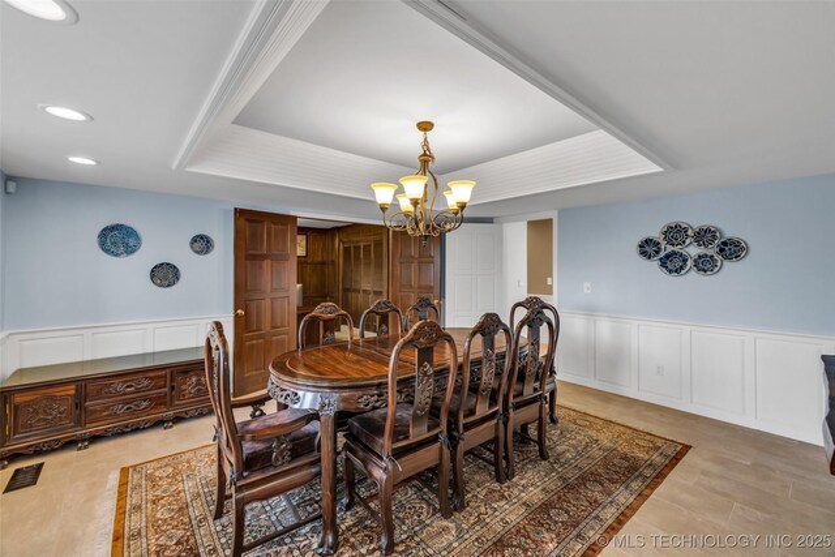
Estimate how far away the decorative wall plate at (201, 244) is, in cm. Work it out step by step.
Endpoints: (188, 244), (214, 244)
True size ≈ 28.3 cm
Size in pixels = 214 - 188 = 26 px
Focal length ≈ 350 px
Depth = focal length * true size / size in pixels = 350 * 28.3 / 26 = 381.0 cm
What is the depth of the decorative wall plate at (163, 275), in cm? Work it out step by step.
Endpoints: (149, 275), (181, 275)
True size ≈ 32.9 cm
Size in pixels = 181 - 149 = 32 px
Depth = focal length * true size / size in pixels = 350 * 32.9 / 32 = 359.8 cm
